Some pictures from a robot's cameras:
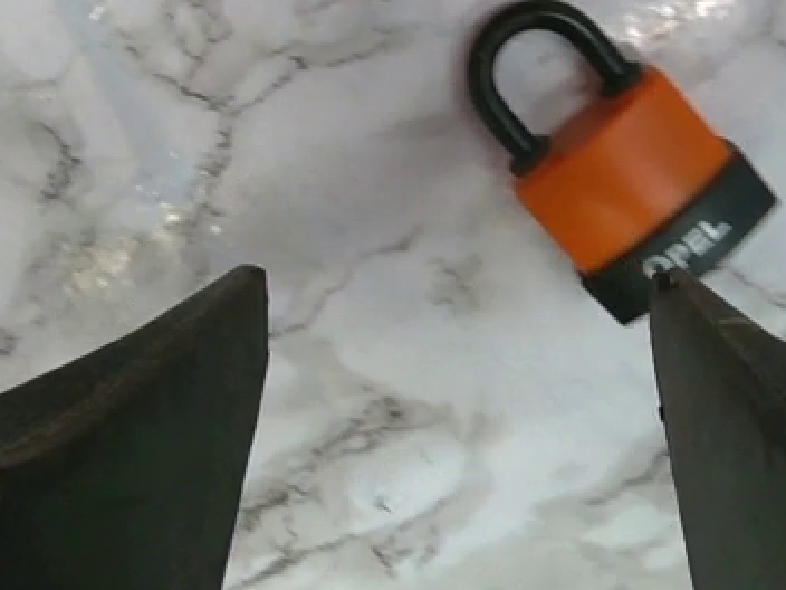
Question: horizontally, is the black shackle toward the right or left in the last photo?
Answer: right

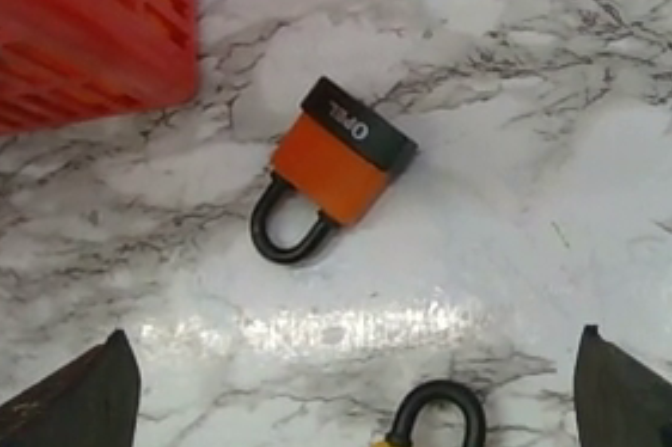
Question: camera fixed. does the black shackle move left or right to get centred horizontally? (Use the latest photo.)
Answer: left

